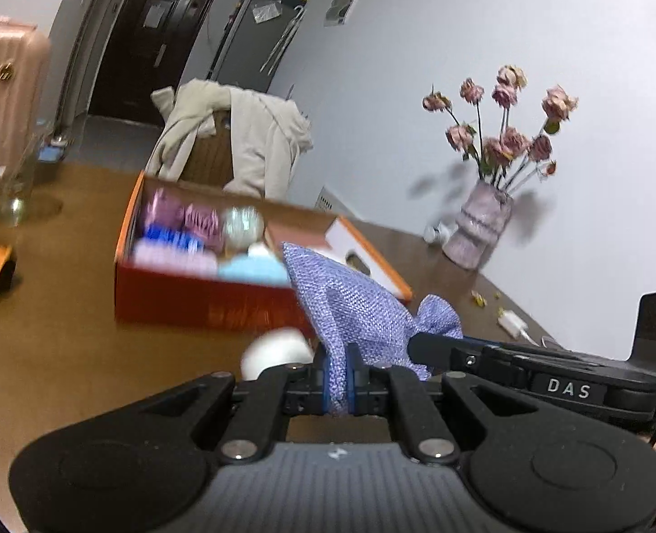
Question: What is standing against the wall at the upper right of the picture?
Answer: A vase of dried pink flowers

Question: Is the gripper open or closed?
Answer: Closed

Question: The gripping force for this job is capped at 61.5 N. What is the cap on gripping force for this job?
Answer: The gripping force is capped at 61.5 N.

Question: Please compare the brown wooden worktop at (92, 355) and pixel (95, 116) and say which is nearer to the camera.
Answer: the brown wooden worktop at (92, 355)

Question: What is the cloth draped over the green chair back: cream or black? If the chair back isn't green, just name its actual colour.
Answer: Brown

